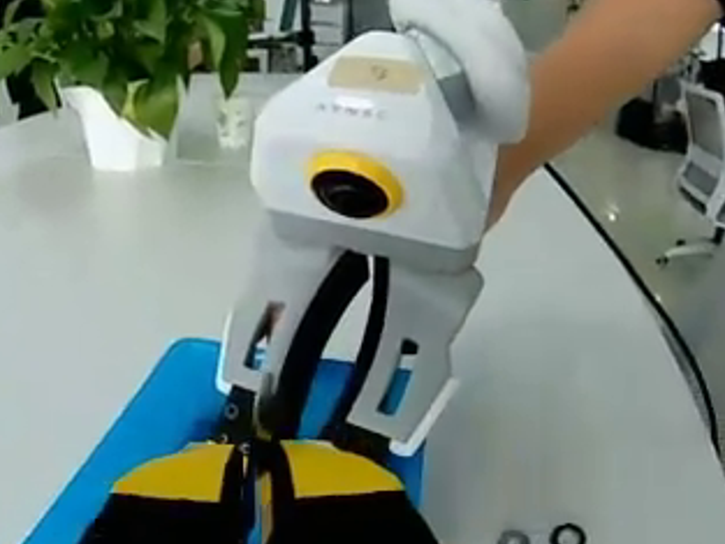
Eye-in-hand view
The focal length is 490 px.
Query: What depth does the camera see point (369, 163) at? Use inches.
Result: 4.9 in
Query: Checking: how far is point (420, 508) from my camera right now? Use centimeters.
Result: 21.1 cm
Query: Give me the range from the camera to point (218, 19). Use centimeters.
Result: 51.9 cm
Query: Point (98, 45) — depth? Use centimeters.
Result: 46.2 cm
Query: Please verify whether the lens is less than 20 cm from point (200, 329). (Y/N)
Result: N
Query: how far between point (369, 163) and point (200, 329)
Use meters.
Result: 0.232 m
